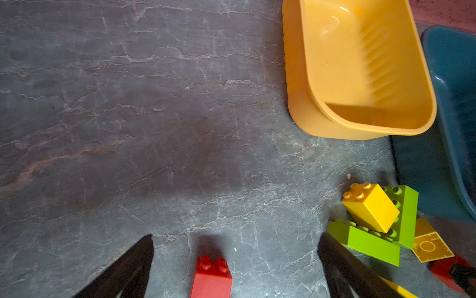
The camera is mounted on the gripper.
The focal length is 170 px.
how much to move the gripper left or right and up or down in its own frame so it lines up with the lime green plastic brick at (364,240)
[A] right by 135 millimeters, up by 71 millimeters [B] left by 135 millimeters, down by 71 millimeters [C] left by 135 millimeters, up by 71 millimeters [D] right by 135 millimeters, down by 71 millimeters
D
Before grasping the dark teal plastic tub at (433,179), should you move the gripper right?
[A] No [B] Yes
B
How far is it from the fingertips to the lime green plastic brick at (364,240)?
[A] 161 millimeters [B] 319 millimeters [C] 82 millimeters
A
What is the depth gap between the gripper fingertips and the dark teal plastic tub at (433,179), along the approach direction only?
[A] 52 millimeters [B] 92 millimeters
B
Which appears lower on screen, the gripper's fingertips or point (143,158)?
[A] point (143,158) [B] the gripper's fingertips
B
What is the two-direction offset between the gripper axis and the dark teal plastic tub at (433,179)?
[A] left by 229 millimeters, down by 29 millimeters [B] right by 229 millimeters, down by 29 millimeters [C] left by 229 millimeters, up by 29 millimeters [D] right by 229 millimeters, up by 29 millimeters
B
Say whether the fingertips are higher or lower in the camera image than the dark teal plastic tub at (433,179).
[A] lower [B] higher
A
